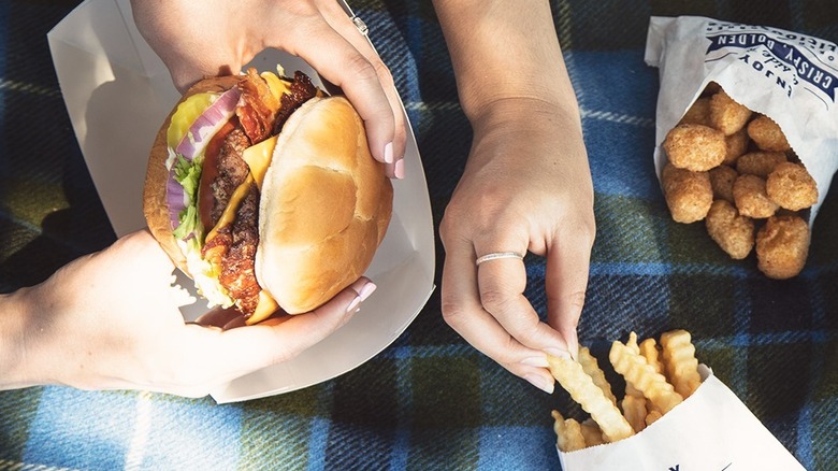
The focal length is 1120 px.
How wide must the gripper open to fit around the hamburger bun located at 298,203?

105 mm

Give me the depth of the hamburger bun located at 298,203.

Around 464 mm.

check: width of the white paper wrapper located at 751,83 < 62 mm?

No

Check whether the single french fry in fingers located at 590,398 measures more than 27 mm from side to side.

No

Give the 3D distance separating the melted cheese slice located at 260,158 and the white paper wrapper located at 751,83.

Estimated: 269 mm.

